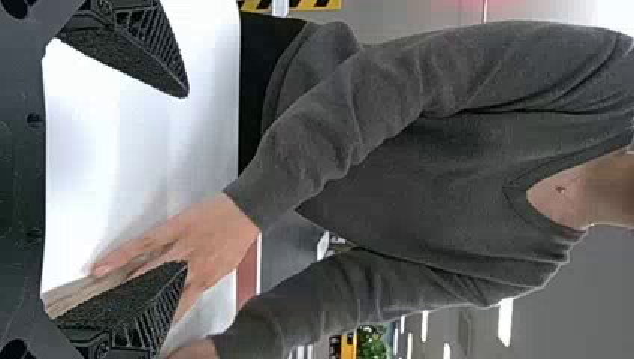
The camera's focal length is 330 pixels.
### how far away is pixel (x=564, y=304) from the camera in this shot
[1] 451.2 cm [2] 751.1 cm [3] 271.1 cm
3

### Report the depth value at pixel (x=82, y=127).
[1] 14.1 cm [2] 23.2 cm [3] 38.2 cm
2

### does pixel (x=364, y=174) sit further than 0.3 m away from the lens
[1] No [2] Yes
2

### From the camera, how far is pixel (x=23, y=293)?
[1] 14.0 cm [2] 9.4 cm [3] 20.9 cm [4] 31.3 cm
2

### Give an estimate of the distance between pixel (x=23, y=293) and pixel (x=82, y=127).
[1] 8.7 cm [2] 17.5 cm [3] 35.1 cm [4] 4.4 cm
2

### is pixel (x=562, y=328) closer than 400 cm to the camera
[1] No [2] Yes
2

